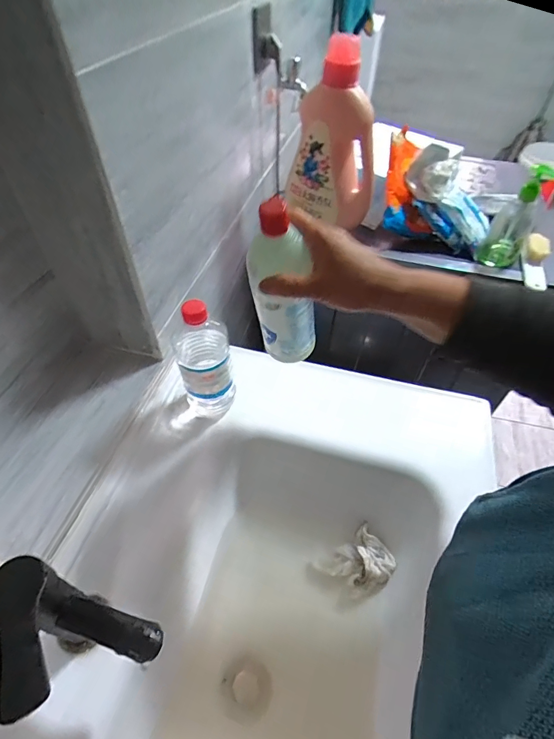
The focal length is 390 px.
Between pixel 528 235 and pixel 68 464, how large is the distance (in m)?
0.824

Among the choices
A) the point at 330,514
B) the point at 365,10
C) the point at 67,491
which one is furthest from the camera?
the point at 365,10

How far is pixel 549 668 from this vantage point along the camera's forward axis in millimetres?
173

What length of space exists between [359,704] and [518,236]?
2.608 feet

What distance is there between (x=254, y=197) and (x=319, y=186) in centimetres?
30.9

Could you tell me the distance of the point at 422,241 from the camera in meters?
0.753

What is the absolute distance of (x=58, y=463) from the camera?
0.468 m

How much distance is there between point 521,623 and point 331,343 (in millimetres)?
772

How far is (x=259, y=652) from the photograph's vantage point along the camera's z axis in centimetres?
49.1

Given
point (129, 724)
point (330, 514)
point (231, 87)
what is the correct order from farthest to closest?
point (231, 87) > point (330, 514) > point (129, 724)

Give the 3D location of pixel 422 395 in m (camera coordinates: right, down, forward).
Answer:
(0.214, 0.038, 0.579)

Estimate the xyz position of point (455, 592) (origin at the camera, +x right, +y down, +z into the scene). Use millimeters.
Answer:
(115, 143, 254)

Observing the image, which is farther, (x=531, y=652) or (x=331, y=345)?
(x=331, y=345)

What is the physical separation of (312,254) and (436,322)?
12.8 centimetres

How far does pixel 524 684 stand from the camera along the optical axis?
0.586 ft

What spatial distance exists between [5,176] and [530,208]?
2.542 feet

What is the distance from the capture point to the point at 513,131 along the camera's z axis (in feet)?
5.557

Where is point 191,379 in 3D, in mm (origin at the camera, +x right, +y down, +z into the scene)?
(-107, 12, 495)

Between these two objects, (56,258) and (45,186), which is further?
(56,258)

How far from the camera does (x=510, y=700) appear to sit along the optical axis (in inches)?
7.10

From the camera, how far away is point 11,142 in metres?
0.385

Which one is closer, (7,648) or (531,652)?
(531,652)

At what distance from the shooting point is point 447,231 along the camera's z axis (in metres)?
0.723
